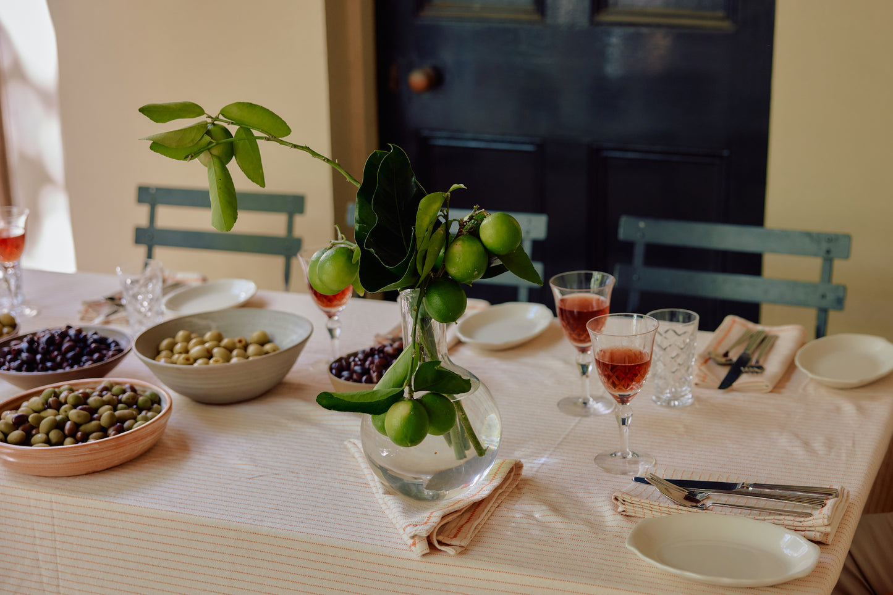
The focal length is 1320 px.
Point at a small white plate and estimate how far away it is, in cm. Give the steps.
Location: (722, 550)
Edges: (628, 537), (817, 560)
Apparent size = √((817 − 628)² + (560 − 537)²) = 190 px
Physical size ≈ 18.1 cm
Depth = focal length × physical size ÷ apparent size = 1320 × 18.1 ÷ 190 = 125.7 cm
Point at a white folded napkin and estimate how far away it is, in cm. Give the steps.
Location: (664, 506)
Edges: (615, 493), (840, 516)
Apparent size = √((840 − 615)² + (516 − 493)²) = 226 px
Physical size ≈ 22.6 cm
Depth = focal length × physical size ÷ apparent size = 1320 × 22.6 ÷ 226 = 132.0 cm
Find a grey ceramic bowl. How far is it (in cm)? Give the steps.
Location: (230, 372)
Edges: (146, 365), (305, 342)
Apparent size = √((305 − 146)² + (365 − 342)²) = 161 px
Physical size ≈ 19.8 cm
Depth = focal length × physical size ÷ apparent size = 1320 × 19.8 ÷ 161 = 162.3 cm
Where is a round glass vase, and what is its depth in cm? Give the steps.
Location: (449, 448)
Edges: (417, 289), (439, 498)
Apparent size = √((439 − 417)² + (498 − 289)²) = 210 px
Physical size ≈ 21.6 cm
Depth = focal length × physical size ÷ apparent size = 1320 × 21.6 ÷ 210 = 135.8 cm
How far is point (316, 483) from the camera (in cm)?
141.7
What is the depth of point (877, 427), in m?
1.508
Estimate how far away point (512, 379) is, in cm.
170.0
